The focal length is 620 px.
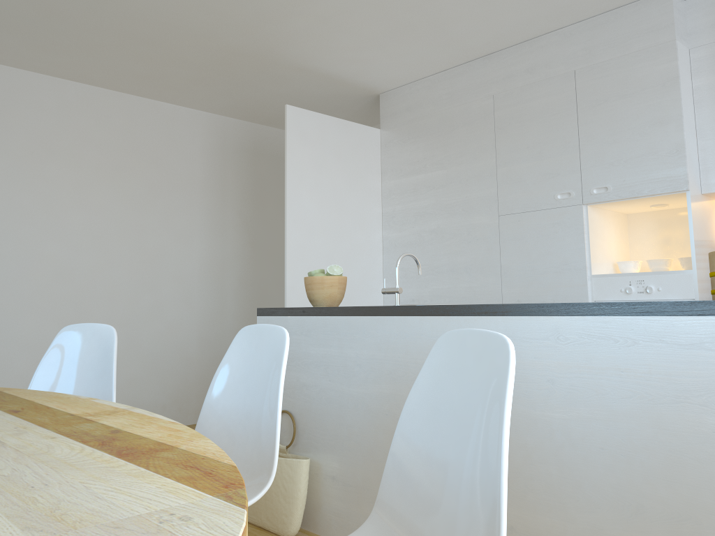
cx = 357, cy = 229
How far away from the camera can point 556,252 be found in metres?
3.86

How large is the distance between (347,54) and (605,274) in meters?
2.24

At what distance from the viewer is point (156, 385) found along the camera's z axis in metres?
4.96

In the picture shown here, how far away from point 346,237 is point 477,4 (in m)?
1.92

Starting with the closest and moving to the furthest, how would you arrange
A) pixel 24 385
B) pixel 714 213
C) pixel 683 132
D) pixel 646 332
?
pixel 646 332
pixel 683 132
pixel 714 213
pixel 24 385

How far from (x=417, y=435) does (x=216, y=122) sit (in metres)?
4.77

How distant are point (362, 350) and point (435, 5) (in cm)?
219

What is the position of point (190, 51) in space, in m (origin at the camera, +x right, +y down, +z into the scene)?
(-1.14, -1.22, 4.23)

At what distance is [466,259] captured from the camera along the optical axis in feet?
14.3

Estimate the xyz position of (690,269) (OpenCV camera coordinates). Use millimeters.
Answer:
(1908, 230, 3544)

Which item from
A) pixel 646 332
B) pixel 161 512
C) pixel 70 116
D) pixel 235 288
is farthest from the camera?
pixel 235 288

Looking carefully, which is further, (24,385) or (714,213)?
(24,385)

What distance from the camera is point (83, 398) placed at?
5.09 feet

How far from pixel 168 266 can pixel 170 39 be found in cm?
193

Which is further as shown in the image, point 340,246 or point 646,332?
point 340,246

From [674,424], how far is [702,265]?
2.05 m

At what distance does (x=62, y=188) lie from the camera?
4617 mm

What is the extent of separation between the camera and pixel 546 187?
3.95 meters

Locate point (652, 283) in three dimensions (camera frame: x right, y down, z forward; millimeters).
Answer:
(1645, 305, 3445)

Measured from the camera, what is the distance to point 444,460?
117 cm

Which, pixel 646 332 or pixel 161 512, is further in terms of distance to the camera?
pixel 646 332

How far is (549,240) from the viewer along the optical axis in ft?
12.8

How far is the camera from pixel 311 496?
2645mm
